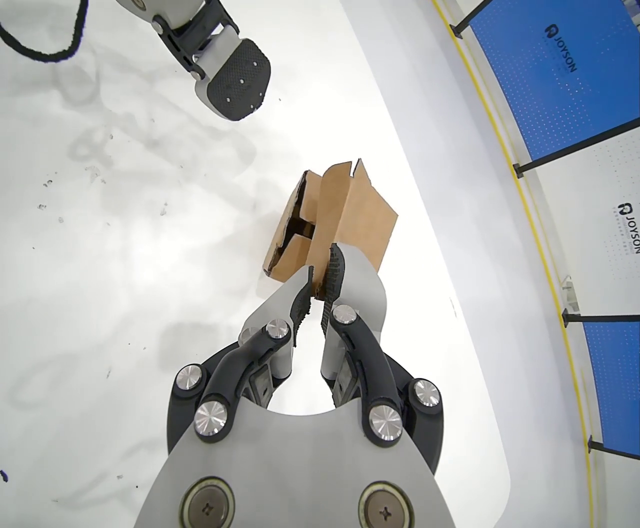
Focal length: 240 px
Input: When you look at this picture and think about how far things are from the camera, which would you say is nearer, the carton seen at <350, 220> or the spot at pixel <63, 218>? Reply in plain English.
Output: The carton seen at <350, 220>, I think.
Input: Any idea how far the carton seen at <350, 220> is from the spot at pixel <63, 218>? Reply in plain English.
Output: Straight line: 0.23m.
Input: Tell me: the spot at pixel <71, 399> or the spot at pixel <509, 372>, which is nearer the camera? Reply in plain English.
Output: The spot at pixel <71, 399>.
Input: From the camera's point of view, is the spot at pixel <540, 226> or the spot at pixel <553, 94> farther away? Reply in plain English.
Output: The spot at pixel <540, 226> is further away.
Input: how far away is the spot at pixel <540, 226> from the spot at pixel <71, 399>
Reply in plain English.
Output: Looks like 3.17m.
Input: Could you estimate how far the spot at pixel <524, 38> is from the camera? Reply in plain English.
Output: I'd estimate 1.61m.
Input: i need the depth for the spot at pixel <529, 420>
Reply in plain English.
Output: Looks like 1.57m.
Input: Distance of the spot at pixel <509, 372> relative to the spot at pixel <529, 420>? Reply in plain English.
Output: Just about 0.45m.
